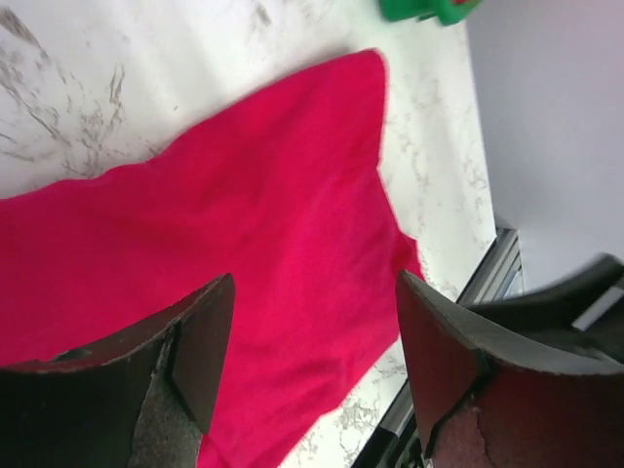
- Find the depth of pixel (x=536, y=231). Report lengths in centimeters.
= 58.3
- Looking at this photo, is pixel (x=459, y=244) farther from the camera than pixel (x=398, y=295)?
= Yep
- Give me the depth of pixel (x=399, y=158). Report lengths in centimeters.
= 34.9
- Pixel (x=469, y=255) or pixel (x=433, y=23): which one is nearer the camera?
= pixel (x=433, y=23)
- Pixel (x=248, y=449): more than 50 centimetres from the lens or not?
= Nope
- Could you tell me how far apart pixel (x=248, y=449) and pixel (x=536, y=231) really are, in centimeters?
= 52.9
